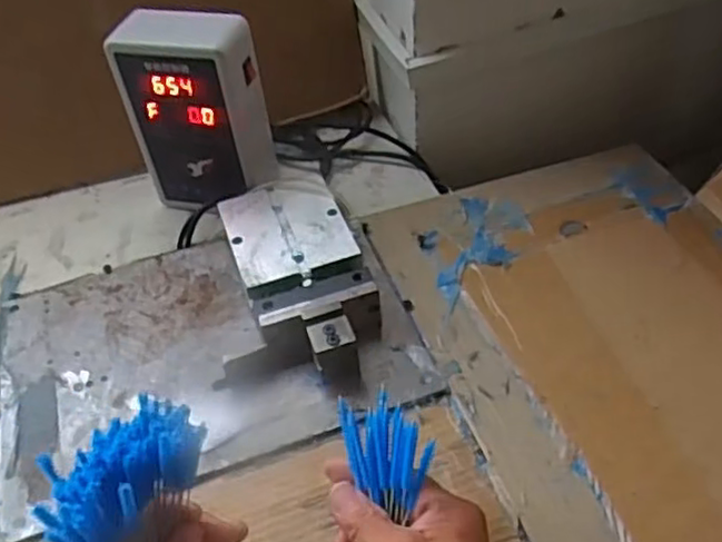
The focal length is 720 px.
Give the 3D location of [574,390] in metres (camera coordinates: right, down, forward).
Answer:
(0.157, 0.087, 0.533)

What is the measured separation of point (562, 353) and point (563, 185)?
0.686 ft

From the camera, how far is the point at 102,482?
0.373m

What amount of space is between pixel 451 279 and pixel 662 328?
0.171 meters

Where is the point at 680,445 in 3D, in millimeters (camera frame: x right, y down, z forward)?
(220, 120, 498)

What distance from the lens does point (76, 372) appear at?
0.573m

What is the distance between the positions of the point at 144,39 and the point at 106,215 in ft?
0.675

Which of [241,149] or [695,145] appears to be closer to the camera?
[241,149]

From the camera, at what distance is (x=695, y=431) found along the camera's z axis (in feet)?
1.651

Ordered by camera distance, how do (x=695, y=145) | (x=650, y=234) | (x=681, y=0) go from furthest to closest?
(x=695, y=145)
(x=681, y=0)
(x=650, y=234)

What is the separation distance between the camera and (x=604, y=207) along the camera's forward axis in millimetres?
671

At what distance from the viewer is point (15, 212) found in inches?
29.31

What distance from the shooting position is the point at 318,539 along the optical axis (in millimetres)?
467

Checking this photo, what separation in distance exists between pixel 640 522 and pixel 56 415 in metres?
0.418

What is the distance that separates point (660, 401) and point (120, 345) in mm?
417

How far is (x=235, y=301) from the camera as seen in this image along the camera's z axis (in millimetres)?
613

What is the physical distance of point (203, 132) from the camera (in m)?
0.638

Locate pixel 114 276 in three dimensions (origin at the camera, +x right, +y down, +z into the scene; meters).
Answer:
(-0.219, 0.005, 0.644)

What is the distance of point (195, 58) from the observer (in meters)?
0.575

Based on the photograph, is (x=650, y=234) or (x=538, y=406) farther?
(x=650, y=234)

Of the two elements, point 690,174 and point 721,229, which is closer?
point 721,229

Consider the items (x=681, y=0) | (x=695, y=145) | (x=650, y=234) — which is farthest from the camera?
(x=695, y=145)

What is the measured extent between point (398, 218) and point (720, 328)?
28.4 centimetres
